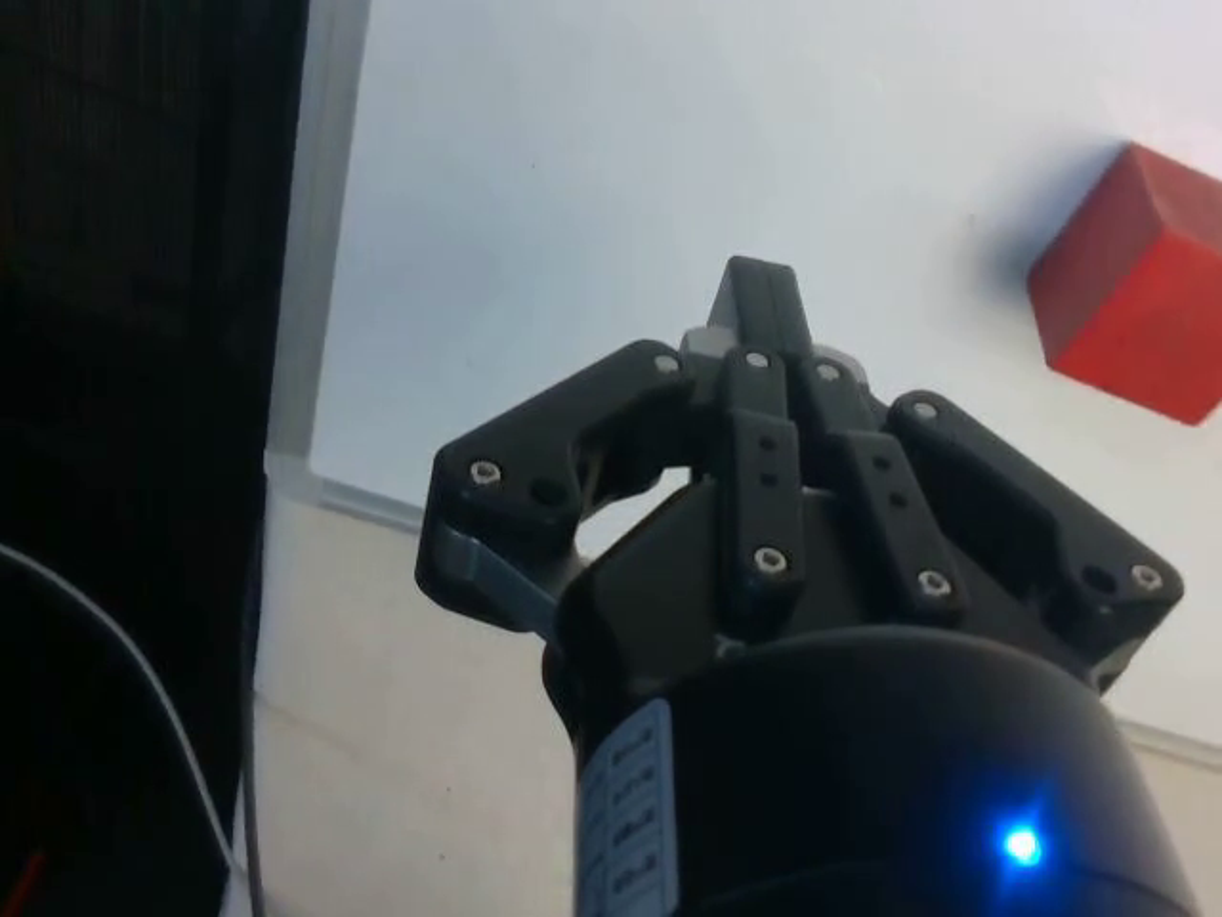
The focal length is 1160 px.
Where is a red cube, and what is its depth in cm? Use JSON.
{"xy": [1127, 287], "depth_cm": 31.1}
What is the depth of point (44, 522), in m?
1.51
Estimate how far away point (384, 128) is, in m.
0.37
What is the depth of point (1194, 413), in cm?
33.2
